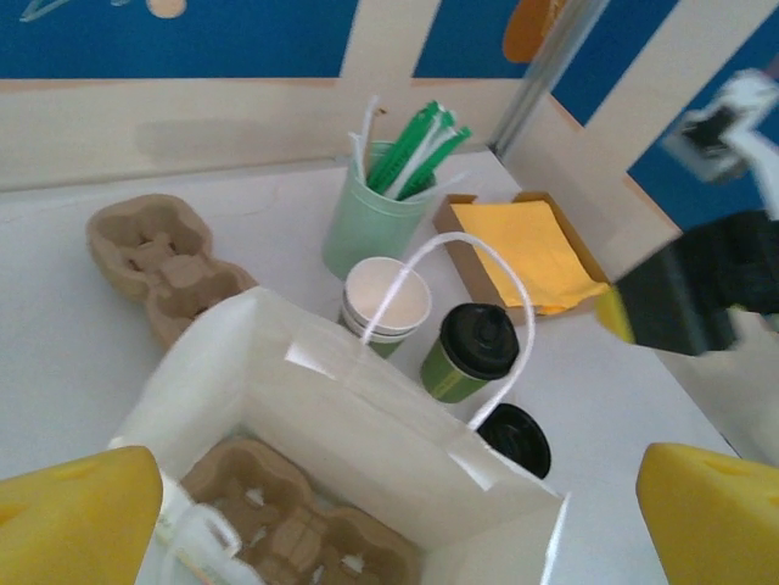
To sit at the horizontal centre of the frame, the bag at (x=263, y=368) should move right.
The gripper lines up with the black lid at (x=480, y=341) by moving to the right.
